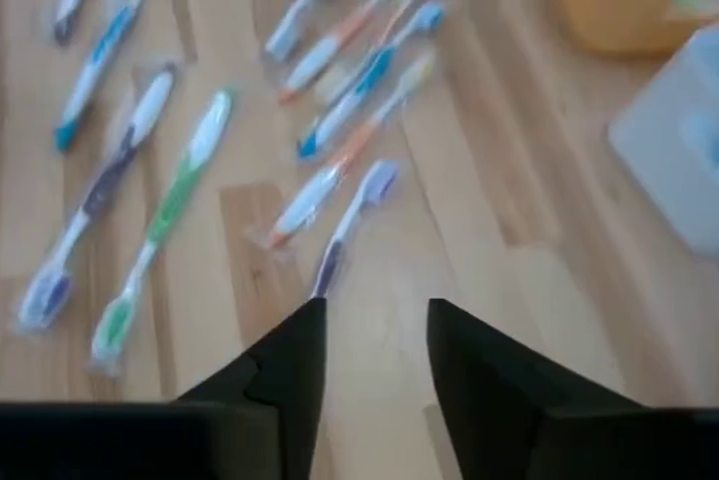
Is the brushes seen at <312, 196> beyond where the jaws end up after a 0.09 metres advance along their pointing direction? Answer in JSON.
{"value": true}

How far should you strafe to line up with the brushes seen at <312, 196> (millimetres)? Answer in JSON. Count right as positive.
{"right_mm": -26}

